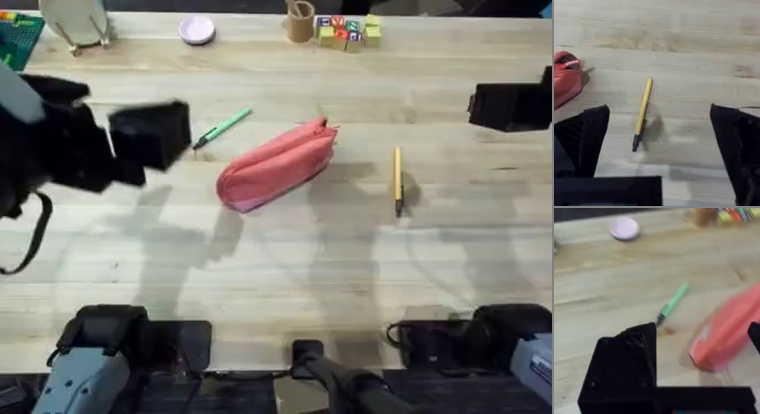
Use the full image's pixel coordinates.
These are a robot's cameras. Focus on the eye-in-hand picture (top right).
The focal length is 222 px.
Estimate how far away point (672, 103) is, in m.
0.440
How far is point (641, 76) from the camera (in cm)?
45.2
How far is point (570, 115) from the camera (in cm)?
44.4
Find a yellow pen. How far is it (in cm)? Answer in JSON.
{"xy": [642, 111], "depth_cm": 43.1}
